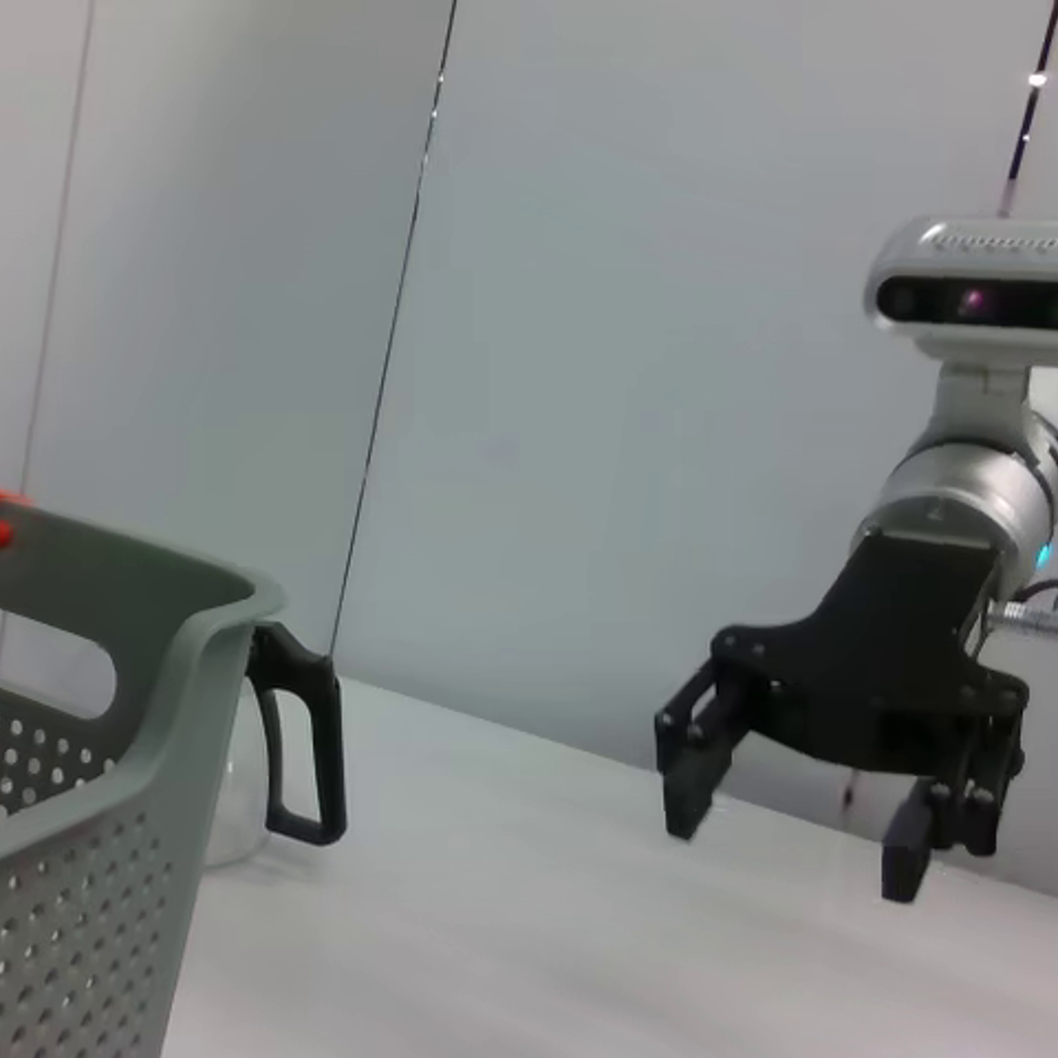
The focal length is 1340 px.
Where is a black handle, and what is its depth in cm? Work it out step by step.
Location: (283, 666)
Edges: (286, 628), (314, 842)
Size in pixels = sqrt((314 - 286)^2 + (842 - 628)^2) = 216 px
Physical size ≈ 10.8 cm
Depth = focal length * physical size / size in pixels = 1340 * 10.8 / 216 = 67.0 cm
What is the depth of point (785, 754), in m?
0.96
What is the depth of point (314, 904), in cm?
63.7
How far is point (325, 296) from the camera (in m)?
0.92
